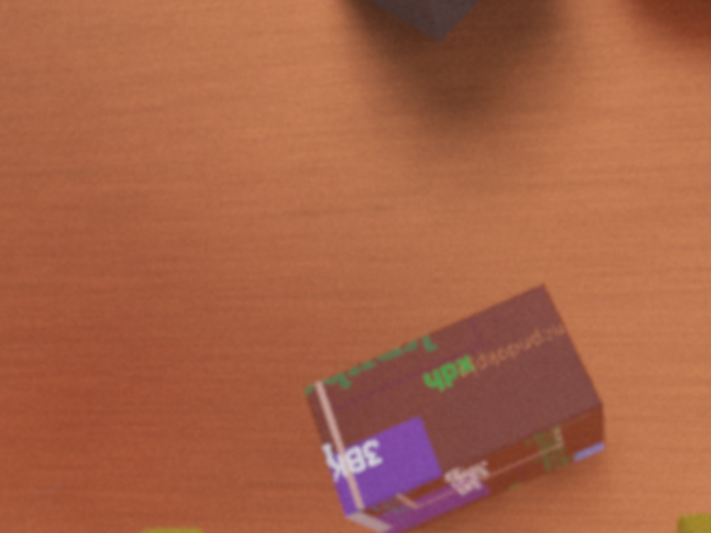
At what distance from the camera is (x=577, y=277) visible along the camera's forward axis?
262 millimetres

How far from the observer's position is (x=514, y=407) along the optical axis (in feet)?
0.650

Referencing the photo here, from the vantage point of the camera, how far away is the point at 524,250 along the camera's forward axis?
0.271m

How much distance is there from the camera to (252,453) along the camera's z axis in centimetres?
26.9

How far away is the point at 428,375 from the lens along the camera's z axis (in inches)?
8.17
